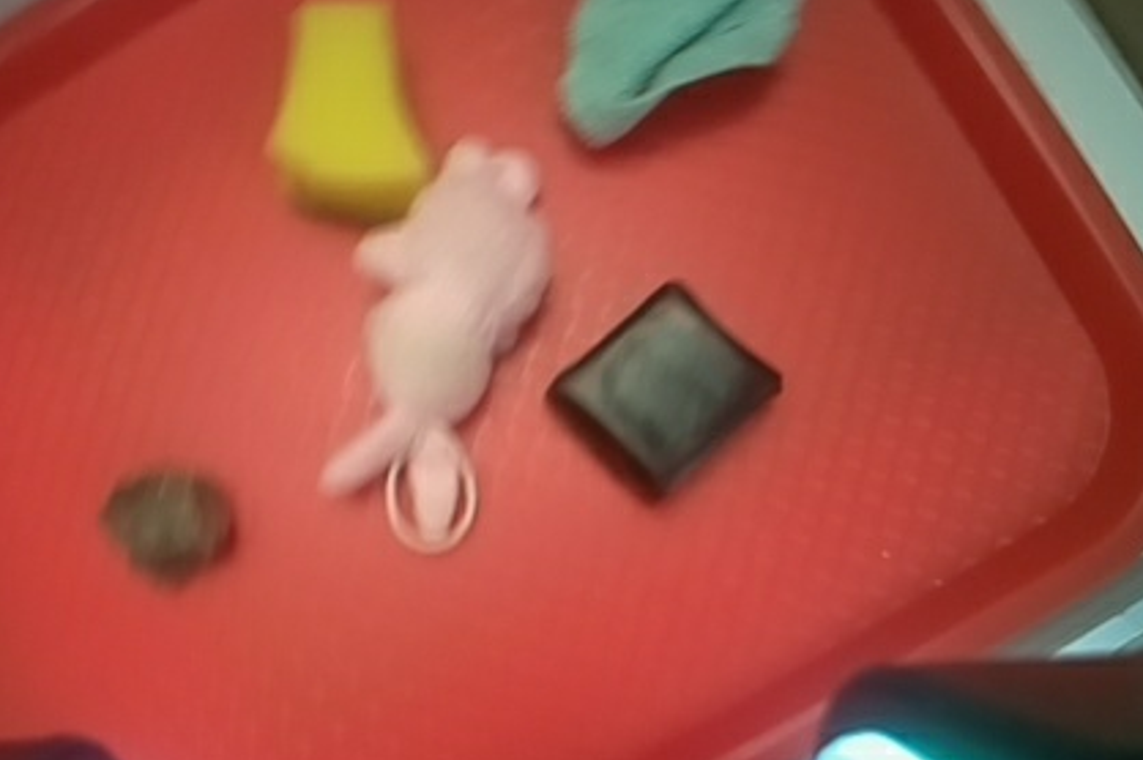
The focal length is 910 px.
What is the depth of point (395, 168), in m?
0.237
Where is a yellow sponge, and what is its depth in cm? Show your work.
Position in the image: (348, 105)
Endpoints: (311, 1), (369, 226)
Span in pixels = √((369 − 311)² + (226 − 1)²) = 232 px
Actual span ≈ 6.1 cm
Depth = focal length × actual span ÷ span in pixels = 910 × 6.1 ÷ 232 = 23.9 cm
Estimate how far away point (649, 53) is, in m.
0.248
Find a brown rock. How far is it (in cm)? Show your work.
Position in the image: (173, 520)
Endpoints: (121, 549), (227, 492)
Span in pixels = √((227 − 121)² + (549 − 492)²) = 120 px
Actual span ≈ 3.2 cm
Depth = focal length × actual span ÷ span in pixels = 910 × 3.2 ÷ 120 = 24.3 cm
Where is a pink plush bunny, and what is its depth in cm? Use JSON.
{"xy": [447, 318], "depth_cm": 23.8}
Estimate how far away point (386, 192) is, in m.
0.241
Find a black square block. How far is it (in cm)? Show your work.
Position in the image: (665, 386)
Endpoints: (596, 453), (723, 332)
Span in pixels = √((723 − 596)² + (453 − 332)²) = 175 px
Actual span ≈ 4.6 cm
Depth = focal length × actual span ÷ span in pixels = 910 × 4.6 ÷ 175 = 23.9 cm
